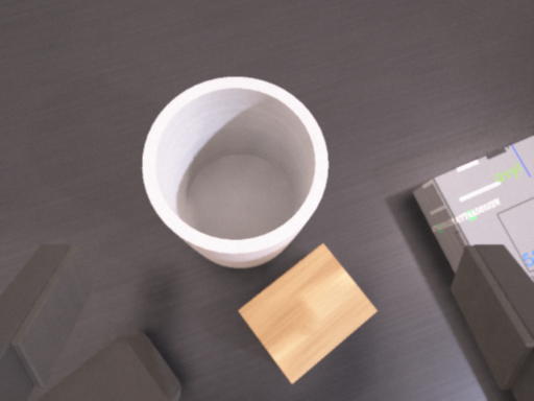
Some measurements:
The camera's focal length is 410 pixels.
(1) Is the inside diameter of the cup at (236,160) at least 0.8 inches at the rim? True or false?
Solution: True
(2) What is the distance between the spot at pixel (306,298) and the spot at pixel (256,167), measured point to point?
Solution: 2.3 inches
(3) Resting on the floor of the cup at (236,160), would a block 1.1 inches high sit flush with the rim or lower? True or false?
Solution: True
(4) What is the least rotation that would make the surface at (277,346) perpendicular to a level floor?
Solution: 90°
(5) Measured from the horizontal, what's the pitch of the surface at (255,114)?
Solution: 90°
